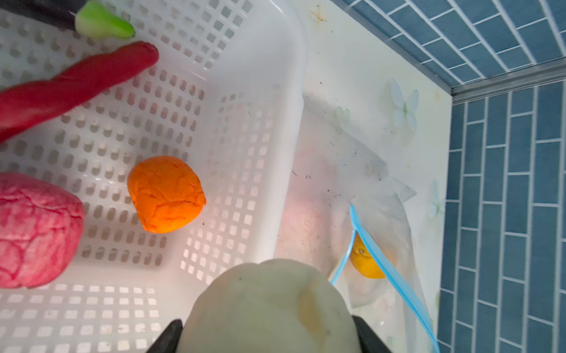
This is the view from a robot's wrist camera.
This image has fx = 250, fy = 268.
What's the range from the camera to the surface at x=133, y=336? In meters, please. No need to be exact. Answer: Depth: 0.15 m.
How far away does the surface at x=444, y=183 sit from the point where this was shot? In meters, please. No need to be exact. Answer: It's 0.62 m away.
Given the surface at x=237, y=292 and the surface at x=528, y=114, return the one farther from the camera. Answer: My answer is the surface at x=528, y=114.
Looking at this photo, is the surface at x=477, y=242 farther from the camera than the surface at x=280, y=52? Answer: yes
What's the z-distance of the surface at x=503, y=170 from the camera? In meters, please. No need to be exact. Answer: The surface at x=503, y=170 sits about 0.61 m away.
